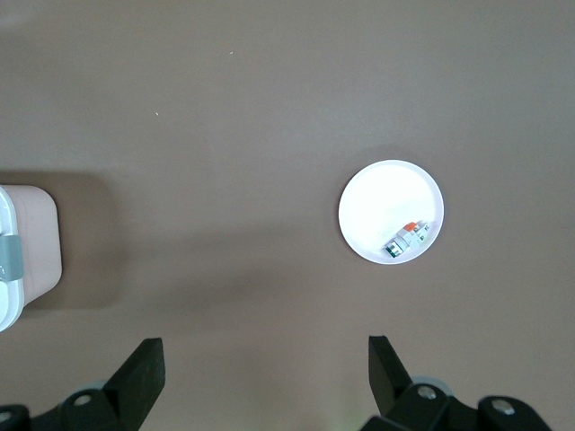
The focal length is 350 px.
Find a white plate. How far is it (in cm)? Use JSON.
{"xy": [392, 193], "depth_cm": 62.0}
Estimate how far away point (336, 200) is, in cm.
62.6
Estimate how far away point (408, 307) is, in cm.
64.8
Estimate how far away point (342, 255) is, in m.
0.637
